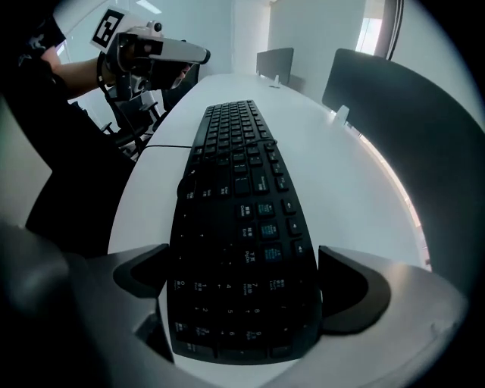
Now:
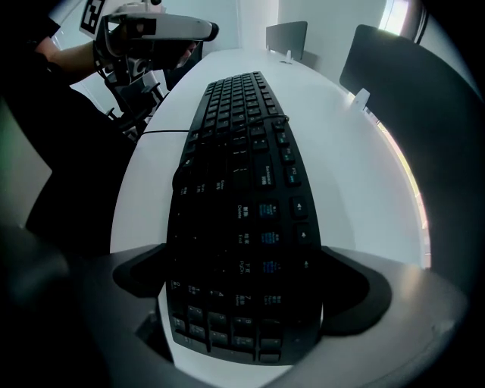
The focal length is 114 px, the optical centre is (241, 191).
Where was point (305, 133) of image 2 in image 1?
[292, 147]
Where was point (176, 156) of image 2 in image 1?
[180, 168]
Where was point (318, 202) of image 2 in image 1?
[308, 202]
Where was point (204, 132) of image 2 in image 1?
[207, 148]
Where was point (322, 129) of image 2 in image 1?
[307, 142]
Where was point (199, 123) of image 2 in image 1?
[202, 140]
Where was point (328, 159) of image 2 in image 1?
[313, 167]
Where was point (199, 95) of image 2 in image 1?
[199, 116]
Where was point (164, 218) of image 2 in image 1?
[170, 221]
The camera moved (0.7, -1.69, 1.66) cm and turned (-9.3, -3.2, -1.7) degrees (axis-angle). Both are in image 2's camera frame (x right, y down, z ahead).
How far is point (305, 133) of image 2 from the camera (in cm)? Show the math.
In image 1: (292, 147)
Lens distortion: too large to triangulate
Depth by eye ≈ 14.8 cm
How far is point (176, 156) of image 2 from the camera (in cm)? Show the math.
In image 1: (180, 168)
Lens distortion: too large to triangulate
Depth by eye ≈ 14.2 cm
